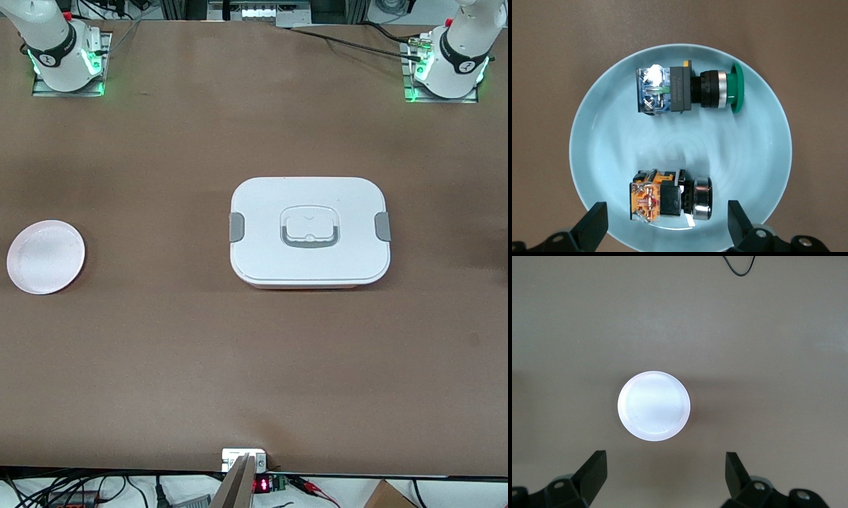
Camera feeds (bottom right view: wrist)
Relative to where the hand is now, is the pink plate seen at (653, 405) left or right? Return JSON.
Answer:
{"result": "left"}
How far should I advance the hand so its fingertips are level with the pink plate seen at (653, 405), in mm? Return JSON.
Answer:
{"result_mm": 365}
